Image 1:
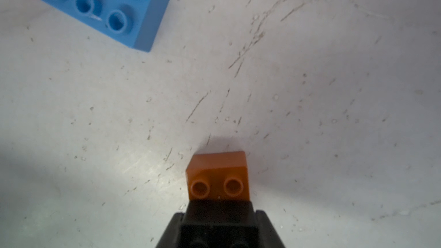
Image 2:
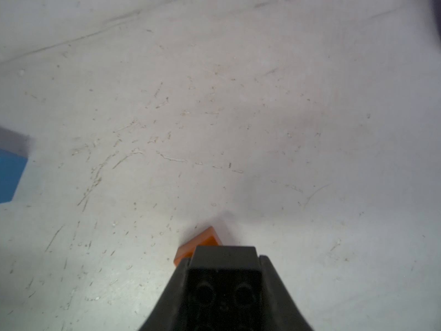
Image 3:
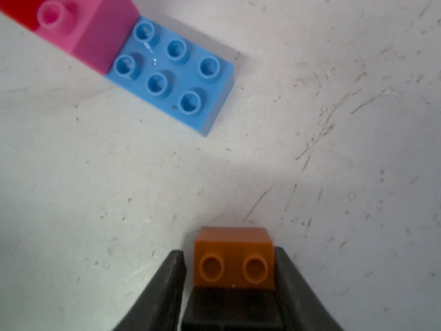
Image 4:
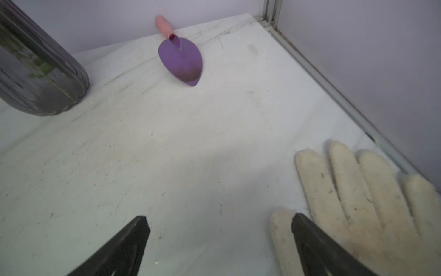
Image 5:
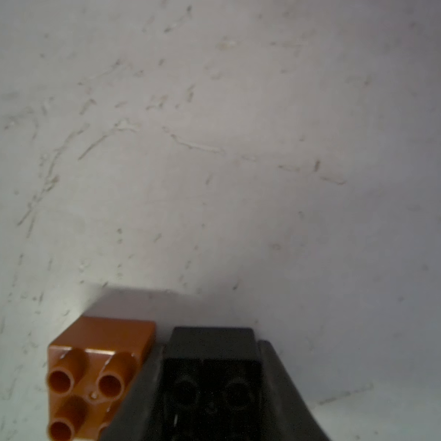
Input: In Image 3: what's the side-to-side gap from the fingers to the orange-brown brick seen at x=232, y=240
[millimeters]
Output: It comes to 3 millimetres right.
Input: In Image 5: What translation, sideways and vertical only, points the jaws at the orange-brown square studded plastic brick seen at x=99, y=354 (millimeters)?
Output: Jog 37 millimetres left and 12 millimetres up.
